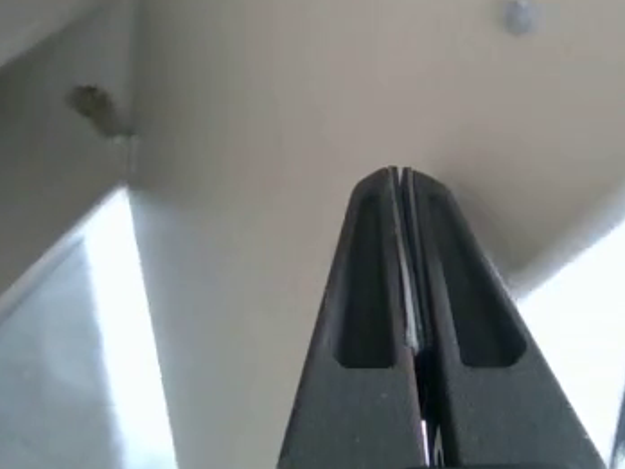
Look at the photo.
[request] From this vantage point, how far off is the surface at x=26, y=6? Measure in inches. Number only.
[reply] 17.5
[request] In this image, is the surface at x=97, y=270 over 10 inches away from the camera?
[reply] Yep
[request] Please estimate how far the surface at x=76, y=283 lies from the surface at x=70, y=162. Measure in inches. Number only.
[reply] 5.8
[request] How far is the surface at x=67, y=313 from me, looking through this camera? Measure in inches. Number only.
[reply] 28.2
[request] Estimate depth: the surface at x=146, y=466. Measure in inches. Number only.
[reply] 26.2
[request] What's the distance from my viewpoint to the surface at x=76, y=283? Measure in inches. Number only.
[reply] 28.9
